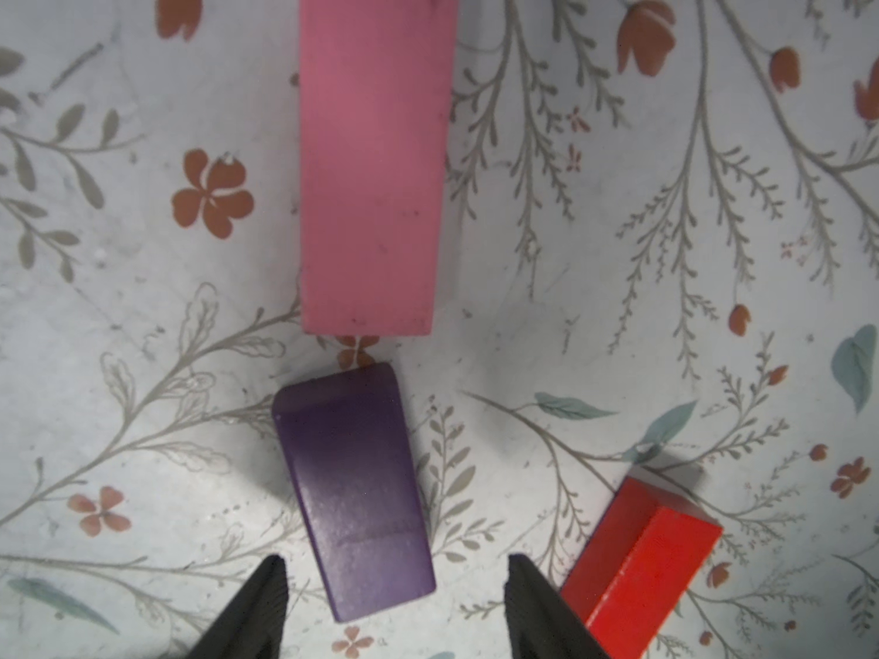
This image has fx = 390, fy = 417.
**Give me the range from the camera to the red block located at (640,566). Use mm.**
120

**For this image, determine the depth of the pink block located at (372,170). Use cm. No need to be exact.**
7

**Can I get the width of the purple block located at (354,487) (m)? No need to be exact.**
0.03

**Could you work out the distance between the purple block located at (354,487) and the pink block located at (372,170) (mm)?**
65

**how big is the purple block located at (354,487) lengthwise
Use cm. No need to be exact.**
6

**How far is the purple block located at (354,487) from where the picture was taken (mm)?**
93

